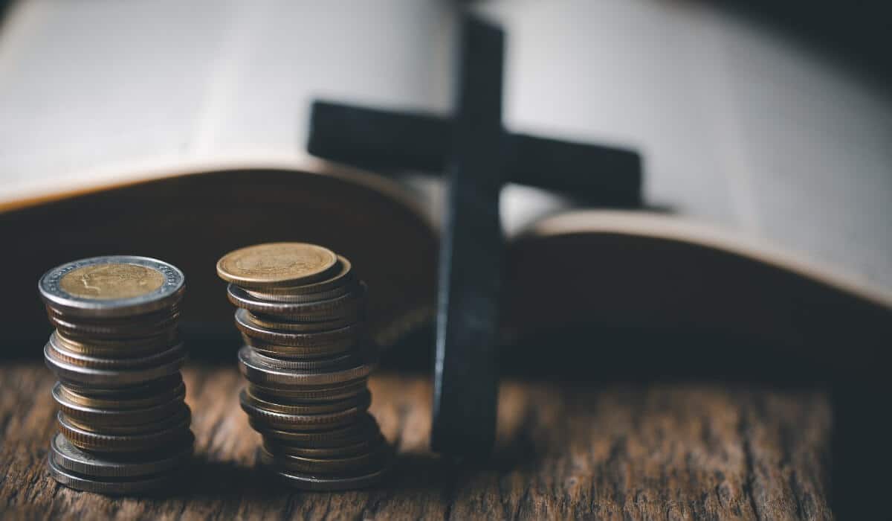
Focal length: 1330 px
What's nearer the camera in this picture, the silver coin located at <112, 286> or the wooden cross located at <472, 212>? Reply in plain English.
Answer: The silver coin, I think.
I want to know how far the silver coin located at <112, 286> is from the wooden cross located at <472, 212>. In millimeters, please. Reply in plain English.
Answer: 83 mm
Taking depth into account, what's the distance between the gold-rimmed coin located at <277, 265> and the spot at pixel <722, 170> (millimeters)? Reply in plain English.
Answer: Around 134 mm.
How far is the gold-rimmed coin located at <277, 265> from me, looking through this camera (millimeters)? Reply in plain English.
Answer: Estimated at 243 mm.
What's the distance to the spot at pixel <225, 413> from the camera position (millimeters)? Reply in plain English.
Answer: Estimated at 272 mm.
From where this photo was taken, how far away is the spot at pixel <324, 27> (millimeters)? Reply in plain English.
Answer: 363 mm from the camera.
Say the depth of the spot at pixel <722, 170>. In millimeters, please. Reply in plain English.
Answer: Estimated at 330 mm.
